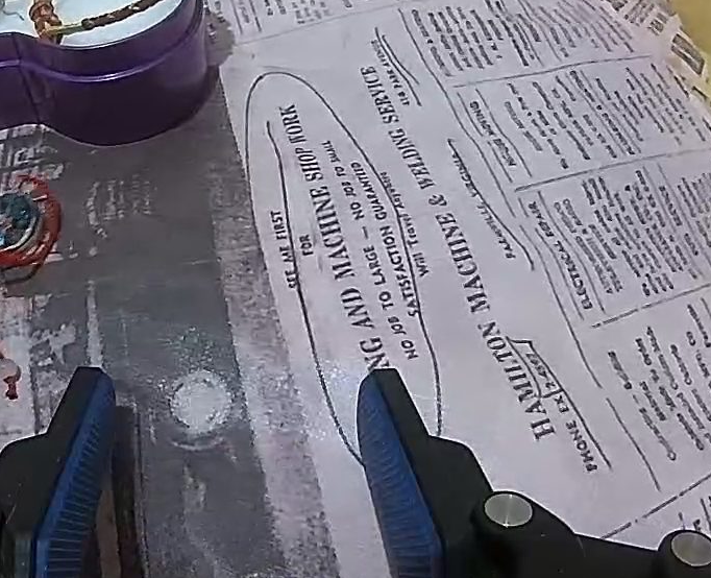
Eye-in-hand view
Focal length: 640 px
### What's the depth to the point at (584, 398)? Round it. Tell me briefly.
5 inches, roughly.

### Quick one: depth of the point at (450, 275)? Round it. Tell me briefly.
6 inches from the camera.

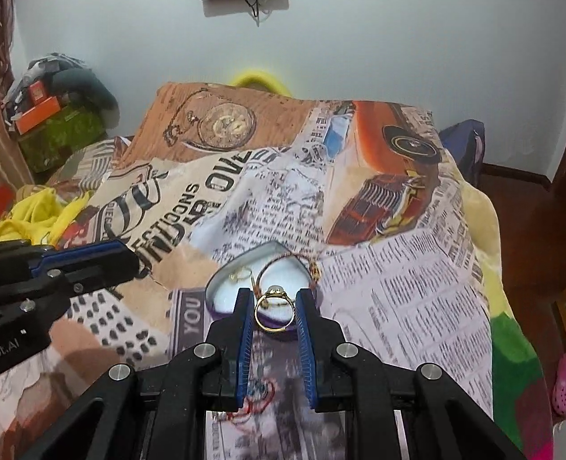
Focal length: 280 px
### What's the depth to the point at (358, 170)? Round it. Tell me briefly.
20 inches, roughly.

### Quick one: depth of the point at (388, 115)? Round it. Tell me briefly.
25 inches from the camera.

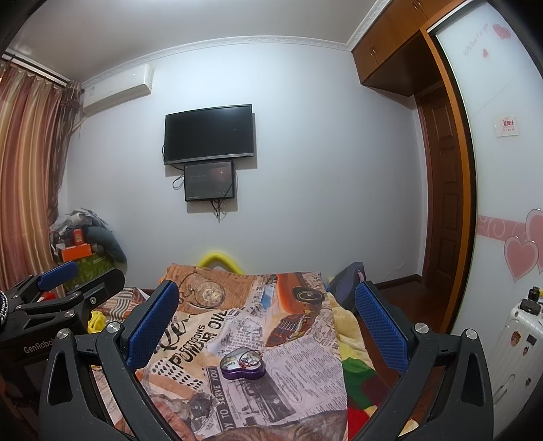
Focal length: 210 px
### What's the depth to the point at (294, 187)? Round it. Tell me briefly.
65 inches, roughly.

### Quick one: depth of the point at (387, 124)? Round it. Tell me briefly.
64 inches from the camera.

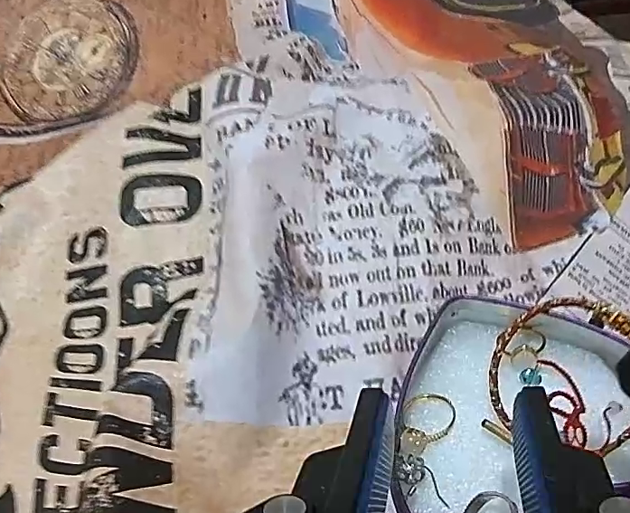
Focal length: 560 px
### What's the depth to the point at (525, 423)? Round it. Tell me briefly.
4 inches, roughly.

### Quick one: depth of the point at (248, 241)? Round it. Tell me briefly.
9 inches from the camera.

